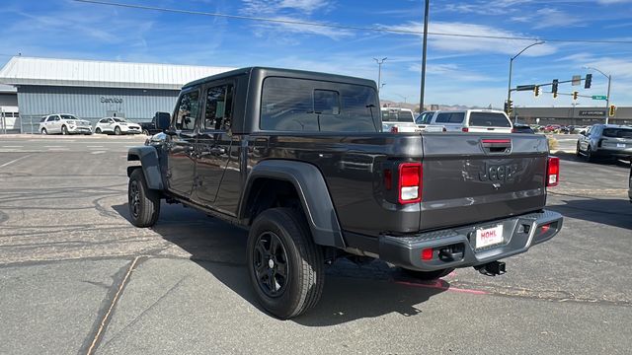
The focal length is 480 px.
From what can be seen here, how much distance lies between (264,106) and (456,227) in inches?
81.7

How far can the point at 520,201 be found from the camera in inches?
148

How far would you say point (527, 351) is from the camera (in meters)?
3.31

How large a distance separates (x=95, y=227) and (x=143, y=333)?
372cm

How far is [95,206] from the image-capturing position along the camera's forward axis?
27.1ft

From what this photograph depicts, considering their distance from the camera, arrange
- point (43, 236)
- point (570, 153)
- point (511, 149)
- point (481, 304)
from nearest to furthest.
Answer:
point (511, 149) < point (481, 304) < point (43, 236) < point (570, 153)

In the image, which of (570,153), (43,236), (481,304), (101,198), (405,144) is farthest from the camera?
(570,153)

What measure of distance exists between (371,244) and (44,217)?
6.02 m

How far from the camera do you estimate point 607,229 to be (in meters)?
7.27

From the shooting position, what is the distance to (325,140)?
11.2 feet

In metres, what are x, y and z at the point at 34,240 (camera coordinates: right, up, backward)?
(-3.45, -0.77, -5.93)

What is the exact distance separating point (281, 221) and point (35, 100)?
148 feet

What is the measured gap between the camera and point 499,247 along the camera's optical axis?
350 cm

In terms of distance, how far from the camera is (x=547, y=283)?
4.75 m

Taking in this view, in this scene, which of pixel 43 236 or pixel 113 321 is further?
pixel 43 236

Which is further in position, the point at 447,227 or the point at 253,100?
the point at 253,100

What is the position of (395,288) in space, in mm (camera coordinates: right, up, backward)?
(756, -1056, -4598)

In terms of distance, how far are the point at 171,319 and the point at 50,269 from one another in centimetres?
189

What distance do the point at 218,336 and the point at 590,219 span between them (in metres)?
6.96

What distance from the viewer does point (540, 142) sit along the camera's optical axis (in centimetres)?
380

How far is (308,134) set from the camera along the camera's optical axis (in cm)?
355

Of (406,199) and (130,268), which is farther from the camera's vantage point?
(130,268)

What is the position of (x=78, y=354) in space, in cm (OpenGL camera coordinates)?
(-154, -115, -314)
